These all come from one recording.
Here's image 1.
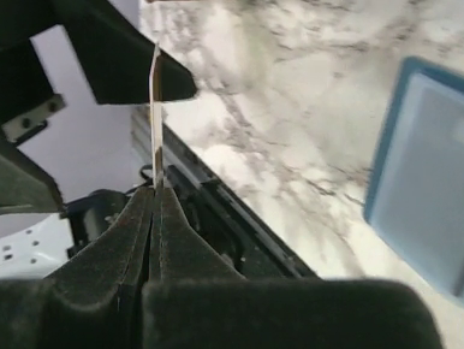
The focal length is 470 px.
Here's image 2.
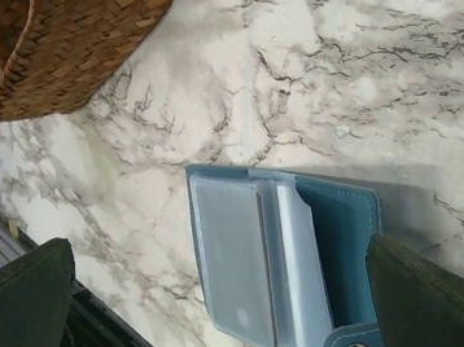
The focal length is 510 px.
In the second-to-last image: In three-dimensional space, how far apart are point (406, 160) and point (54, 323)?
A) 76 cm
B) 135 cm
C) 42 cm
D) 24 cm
D
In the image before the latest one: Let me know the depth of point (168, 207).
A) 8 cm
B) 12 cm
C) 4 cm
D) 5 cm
B
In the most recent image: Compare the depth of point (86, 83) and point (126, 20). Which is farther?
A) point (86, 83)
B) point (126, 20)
A
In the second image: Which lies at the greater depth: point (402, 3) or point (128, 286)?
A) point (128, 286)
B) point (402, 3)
A
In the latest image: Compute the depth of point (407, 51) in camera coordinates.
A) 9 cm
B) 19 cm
B
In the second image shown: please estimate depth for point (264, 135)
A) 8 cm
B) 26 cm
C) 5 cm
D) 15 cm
B
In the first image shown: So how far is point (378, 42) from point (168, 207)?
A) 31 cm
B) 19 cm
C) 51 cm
B
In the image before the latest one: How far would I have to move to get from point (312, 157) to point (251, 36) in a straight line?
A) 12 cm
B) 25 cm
A
